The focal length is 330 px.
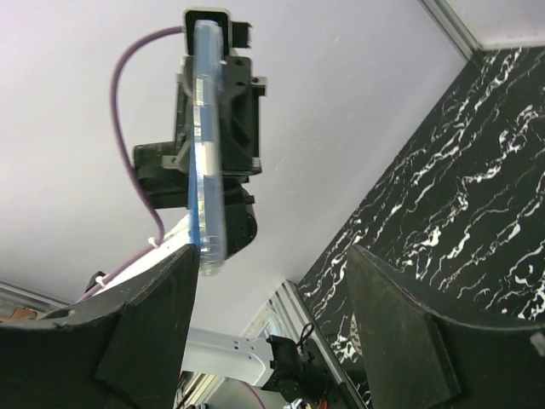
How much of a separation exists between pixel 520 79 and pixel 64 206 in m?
0.94

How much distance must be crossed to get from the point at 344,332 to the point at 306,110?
478 millimetres

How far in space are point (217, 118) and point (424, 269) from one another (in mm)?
521

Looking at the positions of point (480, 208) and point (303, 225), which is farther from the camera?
point (303, 225)

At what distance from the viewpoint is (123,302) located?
8.3cm

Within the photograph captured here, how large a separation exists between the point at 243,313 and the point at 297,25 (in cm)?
71.9

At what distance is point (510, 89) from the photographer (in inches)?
24.74

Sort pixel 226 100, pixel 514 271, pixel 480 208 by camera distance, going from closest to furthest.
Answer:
pixel 226 100, pixel 514 271, pixel 480 208

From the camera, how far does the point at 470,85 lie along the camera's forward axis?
0.72 m

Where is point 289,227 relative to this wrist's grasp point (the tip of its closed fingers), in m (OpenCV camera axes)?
(0.035, 0.029, 0.699)

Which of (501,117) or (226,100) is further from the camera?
(501,117)

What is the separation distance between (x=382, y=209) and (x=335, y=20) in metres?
0.41

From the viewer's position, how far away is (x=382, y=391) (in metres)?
0.10

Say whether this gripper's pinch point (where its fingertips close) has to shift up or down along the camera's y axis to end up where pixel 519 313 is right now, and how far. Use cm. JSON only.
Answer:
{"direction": "down", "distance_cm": 12.1}

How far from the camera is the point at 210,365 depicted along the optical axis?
19.93 inches

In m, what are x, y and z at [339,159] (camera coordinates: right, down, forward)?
(0.155, -0.118, 0.813)

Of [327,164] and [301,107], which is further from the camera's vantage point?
[327,164]

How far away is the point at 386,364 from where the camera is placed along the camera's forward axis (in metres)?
0.10

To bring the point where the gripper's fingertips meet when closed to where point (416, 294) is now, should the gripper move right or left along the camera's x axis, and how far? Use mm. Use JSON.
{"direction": "right", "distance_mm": 39}

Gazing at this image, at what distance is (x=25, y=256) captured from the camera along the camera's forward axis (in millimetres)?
706

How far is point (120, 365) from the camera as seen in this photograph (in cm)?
7.5

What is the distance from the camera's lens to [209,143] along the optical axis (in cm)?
17.3

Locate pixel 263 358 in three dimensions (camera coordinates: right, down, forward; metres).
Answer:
(-0.020, 0.244, 0.540)

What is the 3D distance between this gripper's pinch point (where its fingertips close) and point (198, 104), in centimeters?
8.9

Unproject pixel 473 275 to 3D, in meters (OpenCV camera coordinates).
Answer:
(0.306, 0.104, 0.511)

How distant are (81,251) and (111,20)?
1.564 ft

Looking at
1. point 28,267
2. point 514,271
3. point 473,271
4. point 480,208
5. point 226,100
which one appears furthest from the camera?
point 28,267
